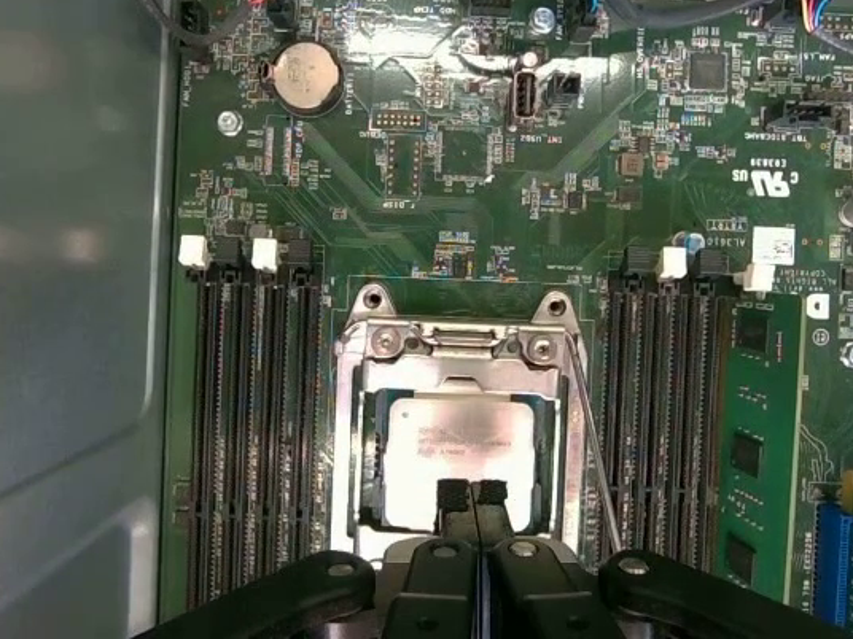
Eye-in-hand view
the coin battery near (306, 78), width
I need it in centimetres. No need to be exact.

About 2 centimetres

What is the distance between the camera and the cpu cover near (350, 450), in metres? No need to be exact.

About 0.19 metres

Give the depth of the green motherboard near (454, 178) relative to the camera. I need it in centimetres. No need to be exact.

About 19 centimetres

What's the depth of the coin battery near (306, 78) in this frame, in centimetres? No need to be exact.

About 19 centimetres

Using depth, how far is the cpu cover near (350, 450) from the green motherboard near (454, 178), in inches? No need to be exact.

About 3 inches

